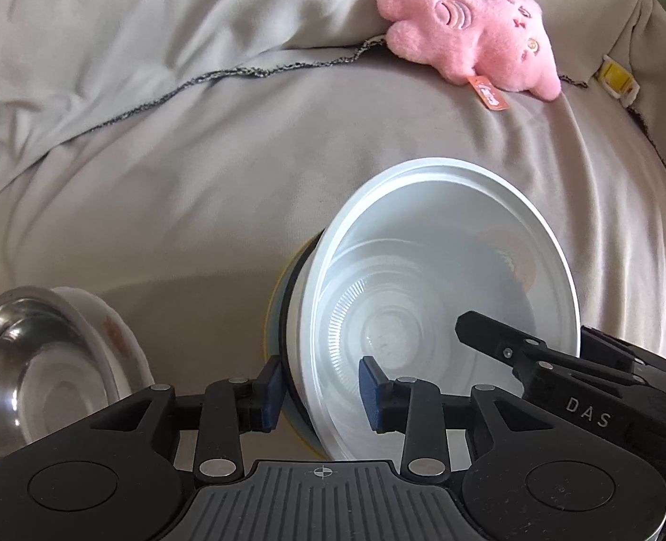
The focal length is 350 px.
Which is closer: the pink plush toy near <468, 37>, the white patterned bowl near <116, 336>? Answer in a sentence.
Of the pink plush toy near <468, 37> and the white patterned bowl near <116, 336>, nearest the camera position is the white patterned bowl.
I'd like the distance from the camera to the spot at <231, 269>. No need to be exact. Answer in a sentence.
The distance from the camera to the spot at <231, 269> is 26 centimeters.
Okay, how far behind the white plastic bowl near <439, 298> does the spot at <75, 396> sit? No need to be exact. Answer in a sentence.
How much farther the spot at <75, 396> is than the white plastic bowl near <439, 298> from the camera: 3 centimeters.
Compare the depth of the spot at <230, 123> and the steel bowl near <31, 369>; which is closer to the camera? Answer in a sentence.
Between the spot at <230, 123> and the steel bowl near <31, 369>, the one that comes first in depth is the steel bowl near <31, 369>.
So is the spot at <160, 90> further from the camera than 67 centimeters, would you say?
no
